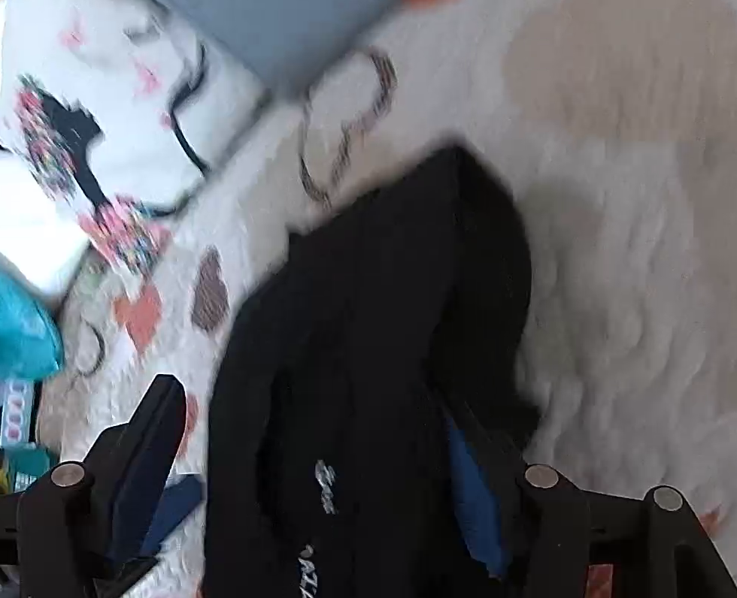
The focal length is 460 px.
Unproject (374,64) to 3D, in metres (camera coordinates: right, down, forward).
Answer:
(0.008, -0.151, 0.274)

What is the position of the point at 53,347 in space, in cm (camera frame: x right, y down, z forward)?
(-51.9, 9.2, 64.2)

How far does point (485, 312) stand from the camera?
0.13 metres

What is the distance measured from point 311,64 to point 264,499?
0.953 feet

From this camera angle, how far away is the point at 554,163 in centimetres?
16.7

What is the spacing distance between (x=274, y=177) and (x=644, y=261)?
286 mm

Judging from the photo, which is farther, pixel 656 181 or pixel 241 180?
pixel 241 180

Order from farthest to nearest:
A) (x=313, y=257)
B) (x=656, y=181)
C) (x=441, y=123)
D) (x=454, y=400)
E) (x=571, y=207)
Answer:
(x=441, y=123) > (x=313, y=257) > (x=571, y=207) > (x=656, y=181) > (x=454, y=400)

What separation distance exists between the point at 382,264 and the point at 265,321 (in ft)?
0.24

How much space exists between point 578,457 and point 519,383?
36 mm

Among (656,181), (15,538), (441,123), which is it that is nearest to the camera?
(15,538)

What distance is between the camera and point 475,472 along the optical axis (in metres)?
0.09

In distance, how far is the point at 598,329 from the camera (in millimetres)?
142

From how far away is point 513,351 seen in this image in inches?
5.60

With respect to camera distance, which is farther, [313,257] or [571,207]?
[313,257]

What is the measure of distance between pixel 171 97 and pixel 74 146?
13.7 cm

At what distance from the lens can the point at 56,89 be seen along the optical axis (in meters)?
0.35

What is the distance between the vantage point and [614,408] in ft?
0.43

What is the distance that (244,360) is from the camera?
0.664 ft

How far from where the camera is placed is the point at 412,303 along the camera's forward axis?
13.5 centimetres

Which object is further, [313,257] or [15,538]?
[313,257]

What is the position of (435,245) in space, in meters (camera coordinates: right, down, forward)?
(0.020, -0.016, 0.137)

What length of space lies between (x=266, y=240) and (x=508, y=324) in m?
0.24
